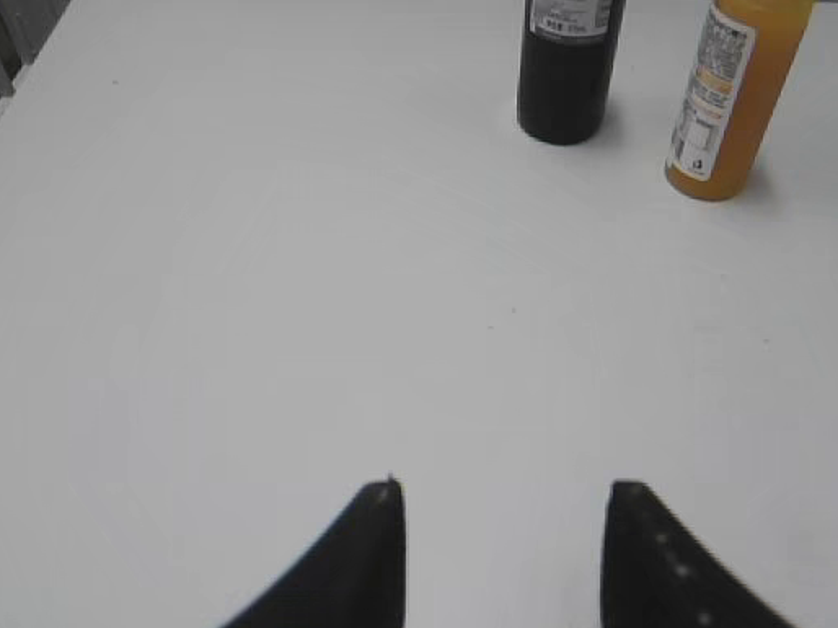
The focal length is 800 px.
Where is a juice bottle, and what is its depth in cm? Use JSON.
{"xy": [763, 2], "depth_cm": 41.7}
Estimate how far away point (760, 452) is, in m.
0.401
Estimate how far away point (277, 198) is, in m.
0.497
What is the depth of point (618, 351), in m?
0.436
